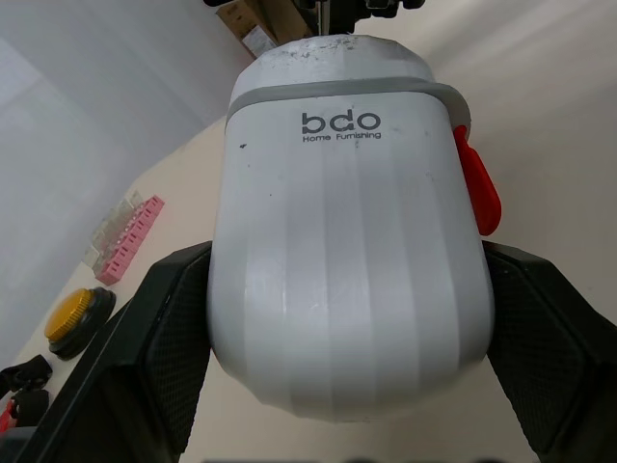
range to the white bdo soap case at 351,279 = 2.8 in.
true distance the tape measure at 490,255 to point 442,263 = Tape measure not visible.
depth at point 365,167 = 3.4 in.
